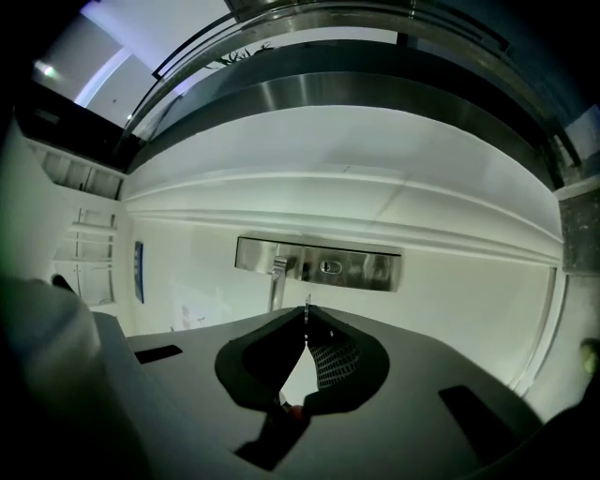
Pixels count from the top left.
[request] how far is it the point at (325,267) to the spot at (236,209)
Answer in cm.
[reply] 19.7 cm
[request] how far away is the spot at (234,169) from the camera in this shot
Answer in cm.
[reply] 24.4 cm
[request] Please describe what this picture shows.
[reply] A wide-angle view from a gripper shows a white panelled surface fitted with a metal plate and a lever handle, with a curved metal railing at the top of the image.
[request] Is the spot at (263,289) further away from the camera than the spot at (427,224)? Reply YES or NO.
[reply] YES
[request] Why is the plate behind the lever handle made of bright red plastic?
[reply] The plate is not bright red plastic; it is silver-coloured and looks metallic.
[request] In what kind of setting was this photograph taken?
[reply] Indoors, at a white door
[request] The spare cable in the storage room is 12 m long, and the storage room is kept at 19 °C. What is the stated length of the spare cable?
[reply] The spare cable is stated to be 12 m long.
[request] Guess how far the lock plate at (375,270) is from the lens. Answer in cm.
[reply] 21.7 cm
